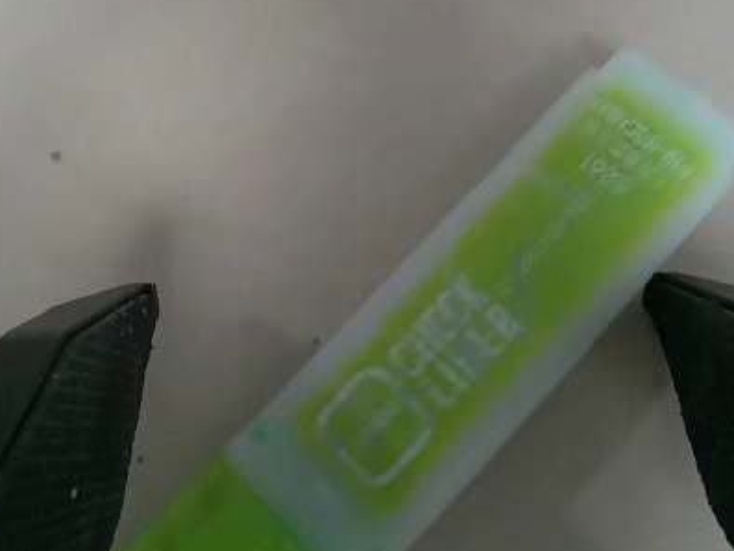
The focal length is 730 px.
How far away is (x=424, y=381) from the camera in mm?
94

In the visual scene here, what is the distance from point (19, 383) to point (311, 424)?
38 millimetres

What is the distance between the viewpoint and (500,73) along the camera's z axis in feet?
0.374

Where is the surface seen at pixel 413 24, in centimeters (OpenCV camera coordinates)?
(0.8, -4.1, 11.9)

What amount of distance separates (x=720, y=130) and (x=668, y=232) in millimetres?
18

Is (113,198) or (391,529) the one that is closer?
(391,529)

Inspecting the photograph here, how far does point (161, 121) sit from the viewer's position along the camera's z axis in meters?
0.121

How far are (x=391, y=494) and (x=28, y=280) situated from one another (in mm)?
68

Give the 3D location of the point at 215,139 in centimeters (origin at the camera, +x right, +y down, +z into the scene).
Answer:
(-2.5, -2.2, 11.9)

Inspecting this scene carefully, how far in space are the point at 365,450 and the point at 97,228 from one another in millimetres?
58

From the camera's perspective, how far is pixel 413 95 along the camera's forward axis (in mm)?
115

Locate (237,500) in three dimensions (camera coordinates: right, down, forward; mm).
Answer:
(-16, 28, 93)

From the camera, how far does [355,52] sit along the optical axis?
4.68 inches

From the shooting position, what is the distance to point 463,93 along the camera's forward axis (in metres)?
0.114

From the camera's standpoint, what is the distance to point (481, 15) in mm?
117

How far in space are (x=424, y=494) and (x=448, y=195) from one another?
0.043 m

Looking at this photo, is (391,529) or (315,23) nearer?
(391,529)

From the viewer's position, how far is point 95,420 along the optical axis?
0.254 ft

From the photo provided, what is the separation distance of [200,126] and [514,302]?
6.0cm

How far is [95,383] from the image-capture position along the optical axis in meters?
0.078
